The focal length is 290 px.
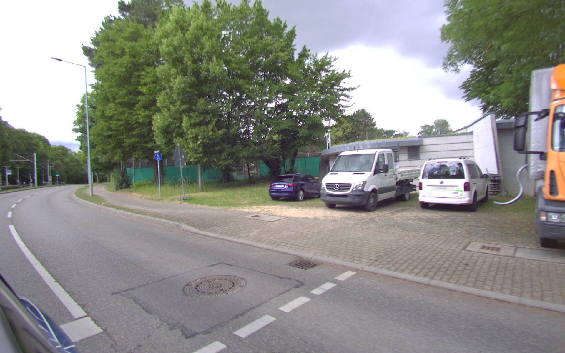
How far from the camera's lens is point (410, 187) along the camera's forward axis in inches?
542

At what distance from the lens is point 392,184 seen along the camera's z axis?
1192cm

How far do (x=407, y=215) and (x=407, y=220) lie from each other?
95 centimetres

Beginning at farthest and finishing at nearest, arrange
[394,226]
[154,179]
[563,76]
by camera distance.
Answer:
[154,179], [394,226], [563,76]

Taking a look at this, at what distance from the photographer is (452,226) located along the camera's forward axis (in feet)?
25.3

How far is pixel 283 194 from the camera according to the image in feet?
48.5

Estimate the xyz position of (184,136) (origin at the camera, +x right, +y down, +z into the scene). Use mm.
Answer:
(-6279, -2497, 19584)

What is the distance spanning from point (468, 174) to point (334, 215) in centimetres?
460

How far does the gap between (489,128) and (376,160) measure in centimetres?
772

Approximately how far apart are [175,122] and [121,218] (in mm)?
8468

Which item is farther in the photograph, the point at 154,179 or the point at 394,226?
the point at 154,179

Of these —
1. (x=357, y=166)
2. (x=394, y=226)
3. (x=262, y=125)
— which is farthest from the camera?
(x=262, y=125)

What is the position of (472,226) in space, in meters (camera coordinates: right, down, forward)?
(5.07, 1.31, 7.67)

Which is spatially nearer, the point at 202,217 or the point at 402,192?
the point at 202,217

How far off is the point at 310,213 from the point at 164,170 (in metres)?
24.1

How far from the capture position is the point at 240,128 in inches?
808

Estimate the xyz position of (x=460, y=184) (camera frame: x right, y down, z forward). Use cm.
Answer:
(608, 29, 977)

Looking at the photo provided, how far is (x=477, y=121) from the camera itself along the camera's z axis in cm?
1537

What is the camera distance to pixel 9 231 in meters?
8.44

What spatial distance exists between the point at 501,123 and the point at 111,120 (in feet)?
87.8

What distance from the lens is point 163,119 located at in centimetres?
1829

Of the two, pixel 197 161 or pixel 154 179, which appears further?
pixel 154 179

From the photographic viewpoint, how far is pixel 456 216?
29.5 feet
